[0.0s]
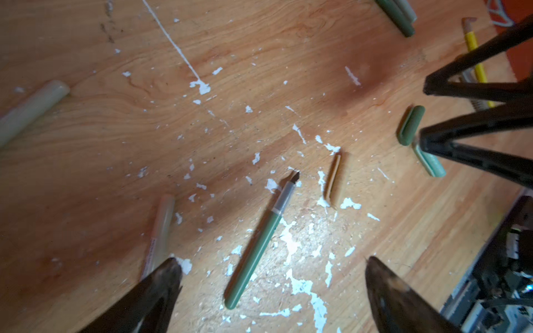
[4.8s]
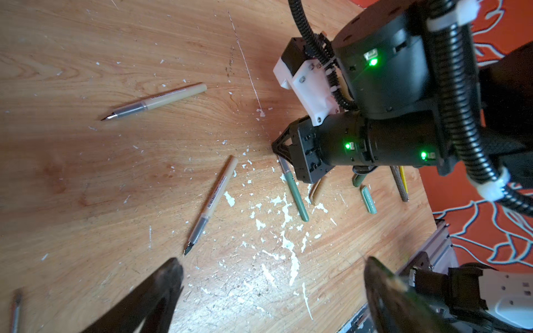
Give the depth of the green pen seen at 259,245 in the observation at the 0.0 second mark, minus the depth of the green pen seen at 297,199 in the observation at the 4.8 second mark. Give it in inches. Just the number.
-5.6
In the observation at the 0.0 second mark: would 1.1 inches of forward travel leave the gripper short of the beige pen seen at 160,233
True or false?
true
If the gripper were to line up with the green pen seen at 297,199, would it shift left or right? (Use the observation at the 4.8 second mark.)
right
